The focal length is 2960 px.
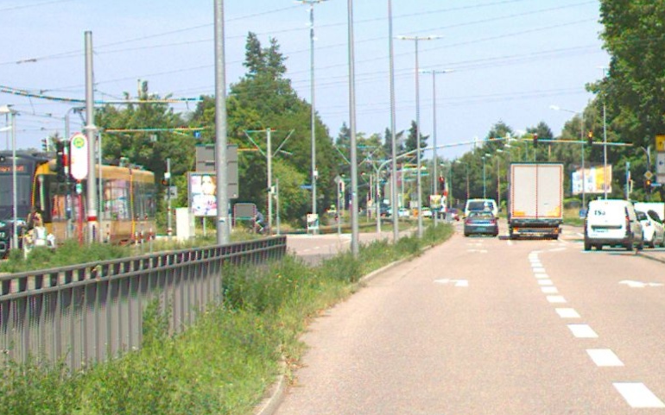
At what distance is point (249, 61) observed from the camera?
41.5 meters

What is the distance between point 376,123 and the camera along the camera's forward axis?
70681 mm

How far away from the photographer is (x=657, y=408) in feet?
71.7

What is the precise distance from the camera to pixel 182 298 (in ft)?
88.2

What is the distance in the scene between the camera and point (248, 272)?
34481mm

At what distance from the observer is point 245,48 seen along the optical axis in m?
41.5

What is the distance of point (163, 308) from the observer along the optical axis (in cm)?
2651

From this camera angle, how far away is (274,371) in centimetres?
2302
